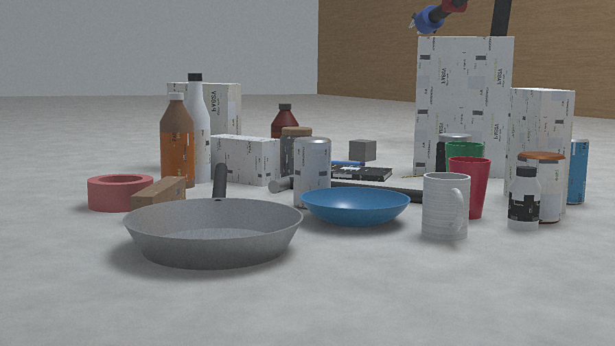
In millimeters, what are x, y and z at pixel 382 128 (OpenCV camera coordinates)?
(319, -191, 2663)

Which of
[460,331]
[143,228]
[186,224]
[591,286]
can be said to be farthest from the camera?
[186,224]

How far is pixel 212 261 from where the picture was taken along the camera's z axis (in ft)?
2.466

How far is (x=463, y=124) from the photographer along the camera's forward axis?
143.2cm

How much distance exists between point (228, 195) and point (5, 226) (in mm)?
401

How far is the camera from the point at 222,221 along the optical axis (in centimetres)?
94.9

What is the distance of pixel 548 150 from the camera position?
1.074 metres

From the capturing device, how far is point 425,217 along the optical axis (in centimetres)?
92.3

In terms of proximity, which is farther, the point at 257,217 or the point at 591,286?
the point at 257,217

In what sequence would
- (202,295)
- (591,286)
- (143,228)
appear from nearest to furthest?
1. (202,295)
2. (591,286)
3. (143,228)

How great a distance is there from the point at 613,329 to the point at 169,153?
0.885 m

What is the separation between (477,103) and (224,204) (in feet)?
2.358

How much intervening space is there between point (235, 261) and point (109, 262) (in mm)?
163

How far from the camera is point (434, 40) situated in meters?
1.412

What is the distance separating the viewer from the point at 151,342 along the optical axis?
558 millimetres

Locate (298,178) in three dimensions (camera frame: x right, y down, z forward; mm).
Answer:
(-15, 9, 1090)

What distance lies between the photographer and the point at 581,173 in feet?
3.767

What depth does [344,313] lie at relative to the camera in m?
0.631

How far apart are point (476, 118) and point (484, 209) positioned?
0.367 metres

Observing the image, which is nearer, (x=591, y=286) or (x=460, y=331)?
(x=460, y=331)

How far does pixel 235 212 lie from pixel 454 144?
1.475 ft

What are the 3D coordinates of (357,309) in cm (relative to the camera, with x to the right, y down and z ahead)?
(5.2, 13.9, 64.2)

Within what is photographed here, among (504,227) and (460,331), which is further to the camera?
(504,227)
